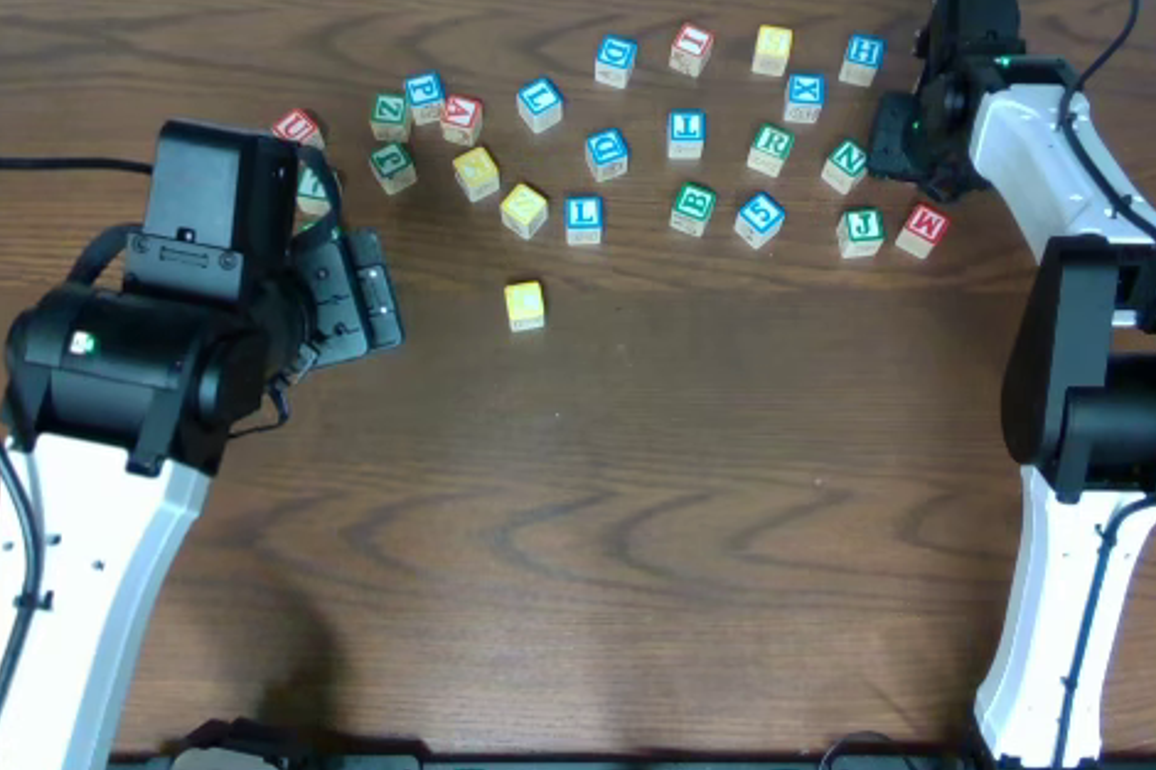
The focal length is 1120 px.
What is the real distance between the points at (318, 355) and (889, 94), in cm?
54.5
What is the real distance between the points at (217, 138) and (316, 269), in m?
0.14
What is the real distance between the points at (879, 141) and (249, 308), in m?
0.59
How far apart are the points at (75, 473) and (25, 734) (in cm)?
9.0
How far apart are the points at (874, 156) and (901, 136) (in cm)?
2.6
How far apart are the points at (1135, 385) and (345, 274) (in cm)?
41.6
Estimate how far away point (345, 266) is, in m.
0.59
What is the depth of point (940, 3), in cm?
81.9
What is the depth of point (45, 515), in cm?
40.4
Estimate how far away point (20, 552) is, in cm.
40.1
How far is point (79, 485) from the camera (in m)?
0.41
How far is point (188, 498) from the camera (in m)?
0.43
